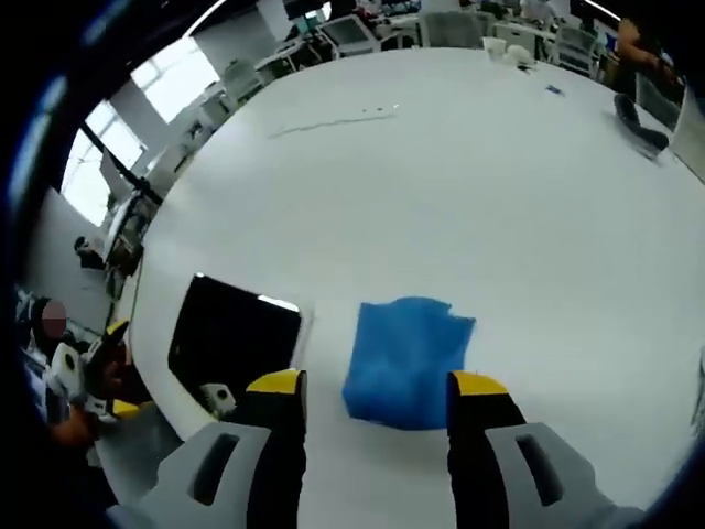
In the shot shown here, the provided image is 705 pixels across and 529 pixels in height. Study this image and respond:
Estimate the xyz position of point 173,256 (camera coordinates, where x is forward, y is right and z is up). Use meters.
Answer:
(0.343, -0.383, 0.028)

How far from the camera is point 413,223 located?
0.22 metres

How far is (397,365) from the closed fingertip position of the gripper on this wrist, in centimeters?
3.2

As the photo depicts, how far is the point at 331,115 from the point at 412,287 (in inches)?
15.01

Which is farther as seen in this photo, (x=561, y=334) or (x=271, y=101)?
(x=271, y=101)

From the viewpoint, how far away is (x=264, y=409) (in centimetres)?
6.8

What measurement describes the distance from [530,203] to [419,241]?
13.3cm

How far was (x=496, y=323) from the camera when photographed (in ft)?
0.53

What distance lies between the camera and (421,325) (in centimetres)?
15.8

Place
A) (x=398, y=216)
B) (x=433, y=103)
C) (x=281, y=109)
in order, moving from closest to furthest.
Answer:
(x=398, y=216) → (x=433, y=103) → (x=281, y=109)

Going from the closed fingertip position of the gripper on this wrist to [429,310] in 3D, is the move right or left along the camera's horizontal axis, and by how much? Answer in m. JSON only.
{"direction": "right", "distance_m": 0.034}

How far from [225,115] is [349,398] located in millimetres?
5117

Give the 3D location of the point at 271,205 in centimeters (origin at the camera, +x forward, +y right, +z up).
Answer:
(29.6, -13.2, 9.0)

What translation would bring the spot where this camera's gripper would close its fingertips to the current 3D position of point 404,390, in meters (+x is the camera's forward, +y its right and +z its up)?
(0.018, 0.016, -0.029)

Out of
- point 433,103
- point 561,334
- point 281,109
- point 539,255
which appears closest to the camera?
point 561,334

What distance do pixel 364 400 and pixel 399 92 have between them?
50.3cm

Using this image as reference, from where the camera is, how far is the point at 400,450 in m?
0.14

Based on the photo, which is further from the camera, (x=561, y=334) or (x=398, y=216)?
(x=398, y=216)

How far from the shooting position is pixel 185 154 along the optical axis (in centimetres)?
322.6

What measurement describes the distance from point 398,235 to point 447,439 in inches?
7.29

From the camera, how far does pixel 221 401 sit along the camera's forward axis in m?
0.19

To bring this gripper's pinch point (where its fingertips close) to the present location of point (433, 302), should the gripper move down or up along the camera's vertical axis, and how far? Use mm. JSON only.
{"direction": "up", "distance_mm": 31}

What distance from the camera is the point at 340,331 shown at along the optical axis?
195 millimetres

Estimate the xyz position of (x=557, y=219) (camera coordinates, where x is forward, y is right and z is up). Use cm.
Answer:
(17.7, 19.9, 5.2)

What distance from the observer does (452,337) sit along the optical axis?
0.506ft

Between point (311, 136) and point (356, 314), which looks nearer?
point (356, 314)

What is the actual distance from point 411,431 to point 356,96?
1.825 ft
